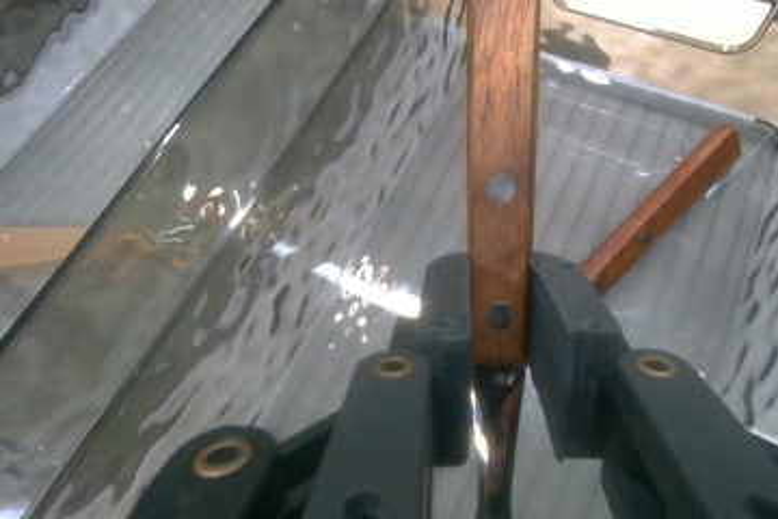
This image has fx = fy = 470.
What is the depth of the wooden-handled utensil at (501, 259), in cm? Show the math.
True size ≈ 1.0 cm
Endpoints: (472, 259), (528, 259)
Size in pixels = 528 − 472 = 56 px
Depth = focal length × true size / size in pixels = 470 × 1.0 / 56 = 8.4 cm
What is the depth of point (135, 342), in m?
0.153
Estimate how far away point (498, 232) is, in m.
0.084
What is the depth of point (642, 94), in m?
0.218
